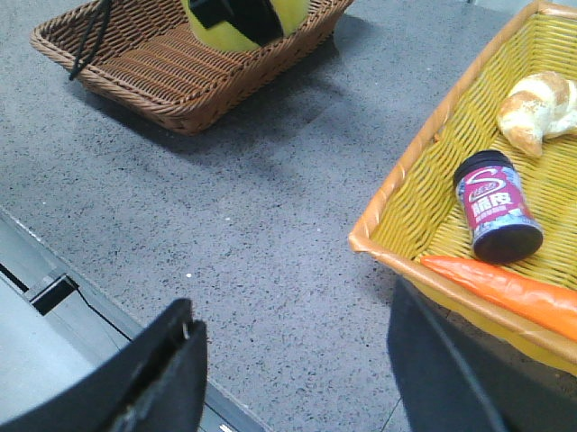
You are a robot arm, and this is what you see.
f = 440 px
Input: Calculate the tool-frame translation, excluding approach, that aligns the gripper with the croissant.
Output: right 0.221 metres, then up 0.010 metres
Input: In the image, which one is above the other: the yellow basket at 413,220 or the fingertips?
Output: the yellow basket at 413,220
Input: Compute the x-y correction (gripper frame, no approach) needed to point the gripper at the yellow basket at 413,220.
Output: right 0.093 metres, then down 0.059 metres
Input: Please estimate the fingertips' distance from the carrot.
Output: 0.237 metres
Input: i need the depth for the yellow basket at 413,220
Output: 0.339 metres
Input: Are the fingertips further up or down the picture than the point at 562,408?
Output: up
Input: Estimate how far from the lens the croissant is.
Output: 0.403 metres
